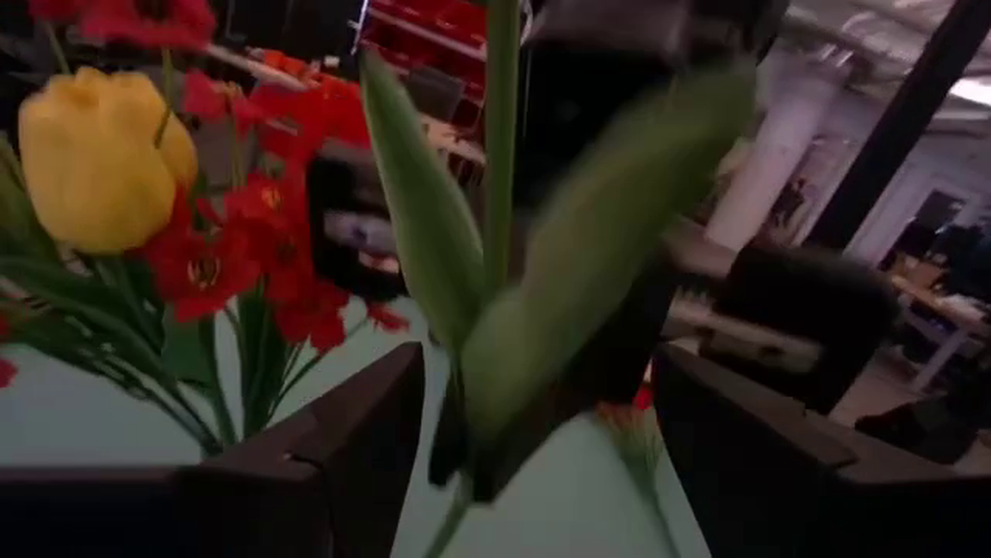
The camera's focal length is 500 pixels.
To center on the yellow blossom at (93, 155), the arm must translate left.
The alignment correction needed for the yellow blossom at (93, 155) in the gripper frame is 11.6 centimeters left and 4.3 centimeters up.
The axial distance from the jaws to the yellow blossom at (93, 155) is 3.6 centimeters.
